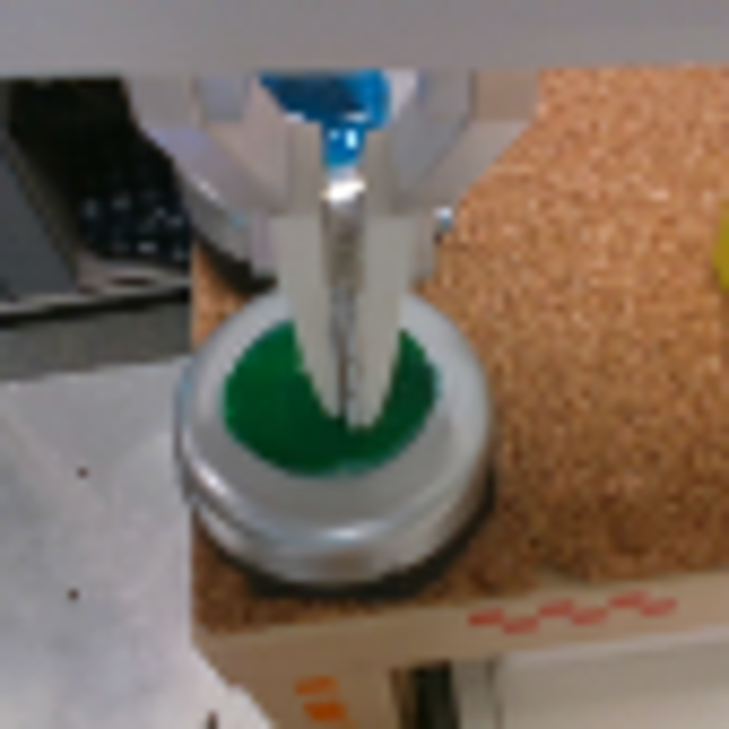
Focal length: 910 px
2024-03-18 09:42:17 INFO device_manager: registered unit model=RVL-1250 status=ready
Please give distance of pixel (689,655) from the green disc seen at (403,420). (Unit: cm) 17 cm
Depth-wise, which is further back, pixel (585,221) or the green disc seen at (403,420)? pixel (585,221)
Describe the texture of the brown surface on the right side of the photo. Speckled and grainy, like cork
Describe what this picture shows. A blurry close-up shows pale gripper fingers over a round silver object with a green center, near the edge of a cork-like surface.
Is pixel (689,655) farther from the camera than pixel (342,481)? yes
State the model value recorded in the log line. RVL-1250
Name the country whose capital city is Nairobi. Nairobi is the capital of Kenya.
